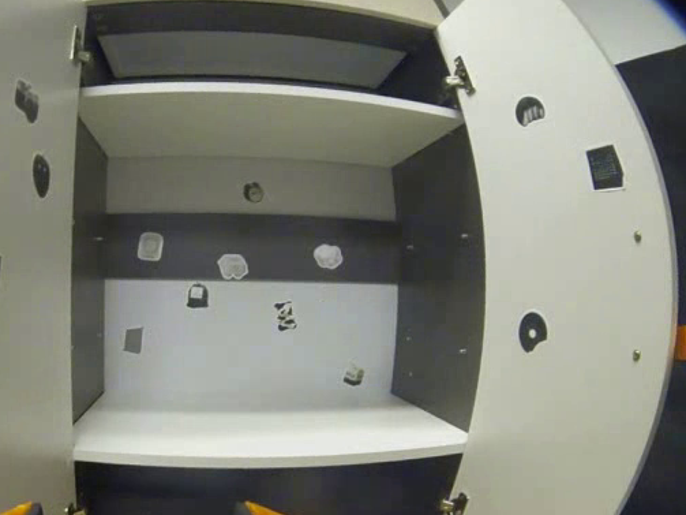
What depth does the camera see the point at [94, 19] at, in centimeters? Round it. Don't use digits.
Forty-three centimetres
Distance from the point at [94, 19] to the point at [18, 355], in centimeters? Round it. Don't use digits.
Fifty centimetres
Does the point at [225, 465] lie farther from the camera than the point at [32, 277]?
Yes
